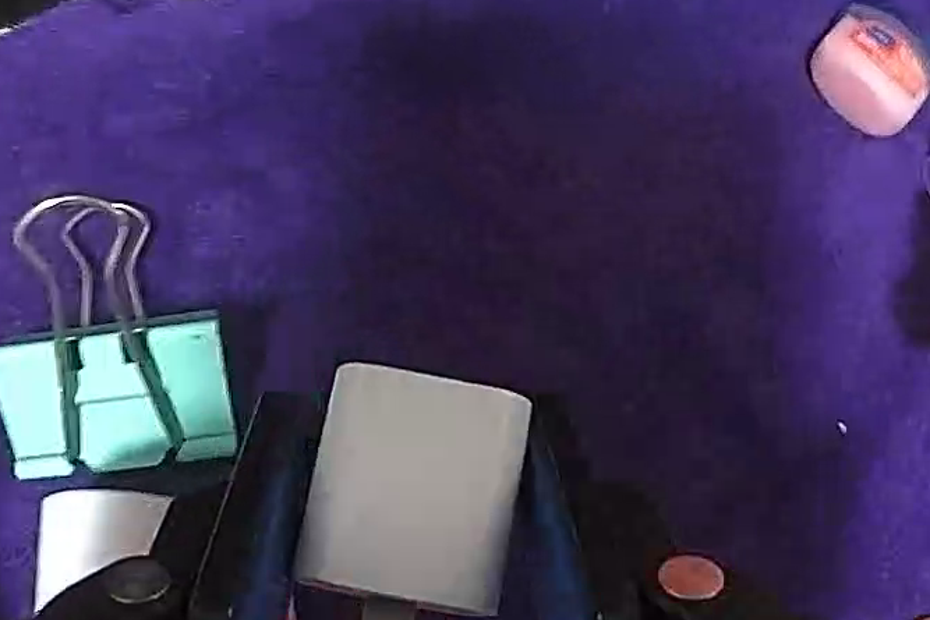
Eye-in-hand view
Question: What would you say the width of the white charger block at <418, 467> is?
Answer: 25 mm.

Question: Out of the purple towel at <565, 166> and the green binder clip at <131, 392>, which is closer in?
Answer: The green binder clip.

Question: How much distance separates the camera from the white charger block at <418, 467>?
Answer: 101 mm.

